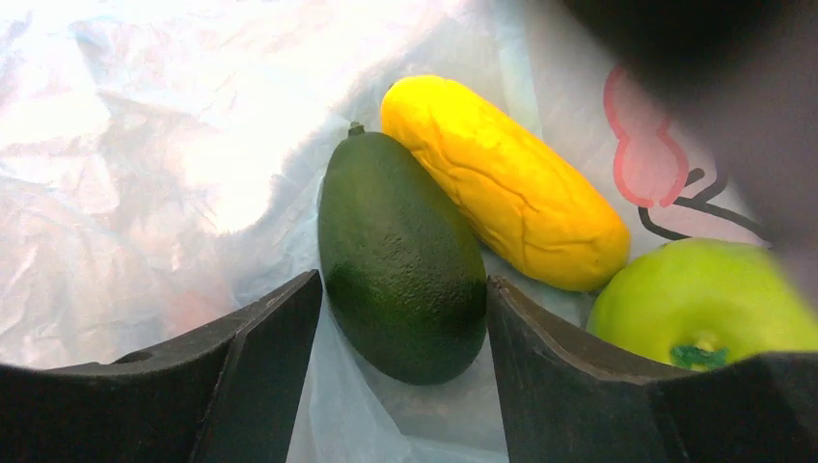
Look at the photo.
With x set to the yellow fruit at column 505, row 184's center column, would img[:, :x] contain the apple at column 699, row 300's center? no
Looking from the bottom of the picture upward, is the apple at column 699, row 300 seen earlier than the yellow fruit at column 505, row 184? yes
Counting items across the picture from one side, which side, left or right, should you count from for the apple at column 699, row 300 to be counted before the yellow fruit at column 505, row 184? right
If something struck the bag at column 125, row 146 on its right as seen in the photo, would the bag at column 125, row 146 move toward the middle or the edge of the frame? the edge
